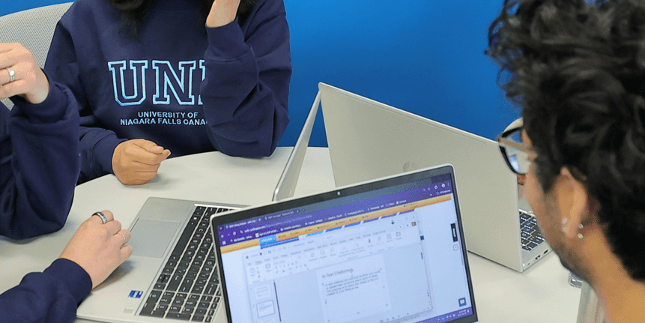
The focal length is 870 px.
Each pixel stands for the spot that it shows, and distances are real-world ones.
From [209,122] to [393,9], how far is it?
40.0 inches

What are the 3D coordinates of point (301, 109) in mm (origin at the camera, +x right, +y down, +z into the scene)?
(-72, -174, 2906)

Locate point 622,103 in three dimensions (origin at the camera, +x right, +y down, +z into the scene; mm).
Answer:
(267, -52, 797)

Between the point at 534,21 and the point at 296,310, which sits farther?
the point at 296,310

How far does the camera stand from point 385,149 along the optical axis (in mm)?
1464

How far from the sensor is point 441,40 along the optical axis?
280 cm

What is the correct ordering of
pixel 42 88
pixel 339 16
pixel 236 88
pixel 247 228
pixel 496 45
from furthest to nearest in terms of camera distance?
pixel 339 16 > pixel 236 88 > pixel 42 88 > pixel 247 228 > pixel 496 45

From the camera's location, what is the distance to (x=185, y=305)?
1.36 metres

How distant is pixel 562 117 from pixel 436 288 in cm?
49

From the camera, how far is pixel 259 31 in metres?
2.05

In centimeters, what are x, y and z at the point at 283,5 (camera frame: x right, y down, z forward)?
(-10, -39, 217)

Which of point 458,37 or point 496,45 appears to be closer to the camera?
point 496,45

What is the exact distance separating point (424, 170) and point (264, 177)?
68cm

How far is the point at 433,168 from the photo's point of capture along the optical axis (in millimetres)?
1230

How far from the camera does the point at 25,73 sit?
1.50 metres

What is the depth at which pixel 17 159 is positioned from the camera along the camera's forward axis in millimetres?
1589

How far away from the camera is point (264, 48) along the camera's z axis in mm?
2043

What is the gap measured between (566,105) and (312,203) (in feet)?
1.38

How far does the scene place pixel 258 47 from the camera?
6.69 feet

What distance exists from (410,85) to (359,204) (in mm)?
1718

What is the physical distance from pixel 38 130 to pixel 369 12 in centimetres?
140

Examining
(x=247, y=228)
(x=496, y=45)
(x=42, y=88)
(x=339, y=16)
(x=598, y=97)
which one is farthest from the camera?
(x=339, y=16)

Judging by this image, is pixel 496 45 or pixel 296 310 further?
pixel 296 310
